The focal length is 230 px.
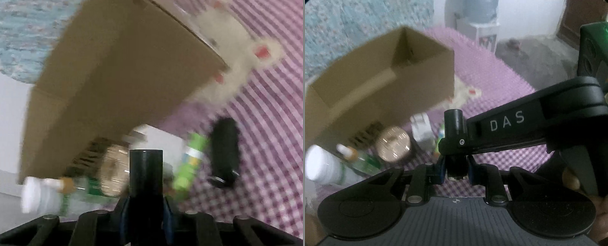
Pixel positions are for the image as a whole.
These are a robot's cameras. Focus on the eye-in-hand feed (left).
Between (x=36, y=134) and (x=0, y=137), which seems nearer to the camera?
(x=36, y=134)

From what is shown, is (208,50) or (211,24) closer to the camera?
(208,50)

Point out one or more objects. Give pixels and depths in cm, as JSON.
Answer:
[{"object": "green tube", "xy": [189, 170], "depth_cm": 21.6}, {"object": "black oblong case", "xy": [224, 157], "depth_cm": 18.8}]

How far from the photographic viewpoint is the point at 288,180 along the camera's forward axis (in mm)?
154

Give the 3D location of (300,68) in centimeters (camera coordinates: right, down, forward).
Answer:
(12.6, -4.9, 17.0)

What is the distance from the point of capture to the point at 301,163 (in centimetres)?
15.0

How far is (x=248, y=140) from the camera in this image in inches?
7.53

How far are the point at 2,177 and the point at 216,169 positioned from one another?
0.958 meters

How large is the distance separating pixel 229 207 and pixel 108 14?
327 mm

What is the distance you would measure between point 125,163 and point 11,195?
1086mm

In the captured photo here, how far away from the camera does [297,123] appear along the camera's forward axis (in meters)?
0.161

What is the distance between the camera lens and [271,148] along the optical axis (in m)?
0.173

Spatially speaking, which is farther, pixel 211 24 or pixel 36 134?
pixel 36 134

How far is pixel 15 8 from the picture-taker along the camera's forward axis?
80.6 cm

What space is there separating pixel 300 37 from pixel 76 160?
28.8 cm

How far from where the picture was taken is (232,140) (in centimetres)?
19.1

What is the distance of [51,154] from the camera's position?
0.878 feet

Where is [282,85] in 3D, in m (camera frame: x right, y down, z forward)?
(0.111, -0.035, 0.180)
